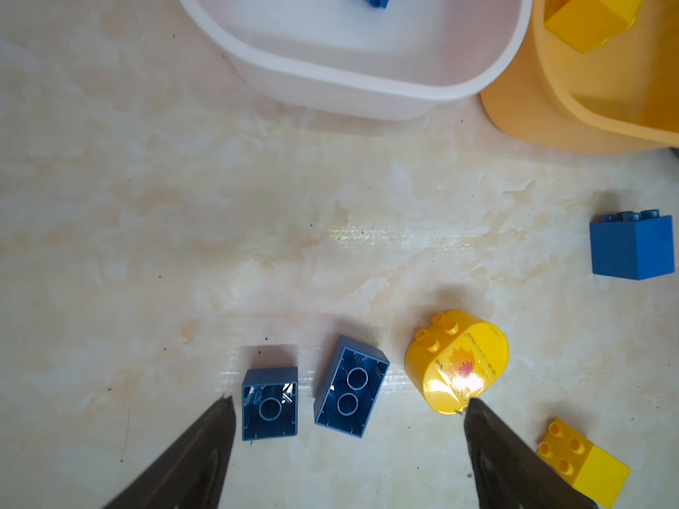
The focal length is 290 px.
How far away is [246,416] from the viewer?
0.170 m

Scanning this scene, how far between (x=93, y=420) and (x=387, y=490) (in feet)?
0.650

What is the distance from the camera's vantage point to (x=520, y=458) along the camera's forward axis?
66 mm

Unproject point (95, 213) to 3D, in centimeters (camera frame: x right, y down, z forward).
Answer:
(-14.2, -2.3, 17.2)

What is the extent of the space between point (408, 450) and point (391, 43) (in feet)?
0.873

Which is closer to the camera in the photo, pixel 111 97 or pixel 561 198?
pixel 111 97

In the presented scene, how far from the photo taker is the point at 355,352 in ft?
0.572

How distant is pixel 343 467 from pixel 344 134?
0.707 ft

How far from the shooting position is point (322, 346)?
19.6 centimetres

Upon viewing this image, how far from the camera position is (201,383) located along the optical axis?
0.614 ft

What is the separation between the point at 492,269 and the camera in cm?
20.8

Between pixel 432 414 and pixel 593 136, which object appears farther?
pixel 432 414

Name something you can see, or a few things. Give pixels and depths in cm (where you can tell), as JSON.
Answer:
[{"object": "counter", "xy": [124, 221], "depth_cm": 17.4}, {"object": "white tub", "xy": [367, 99]}]

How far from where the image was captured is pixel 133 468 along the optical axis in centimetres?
18.5

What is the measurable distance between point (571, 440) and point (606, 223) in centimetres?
15.2

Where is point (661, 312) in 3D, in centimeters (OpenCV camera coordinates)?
(27.2, 4.6, 23.1)

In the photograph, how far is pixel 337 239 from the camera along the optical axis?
19.2cm

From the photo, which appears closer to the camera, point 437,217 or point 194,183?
point 194,183
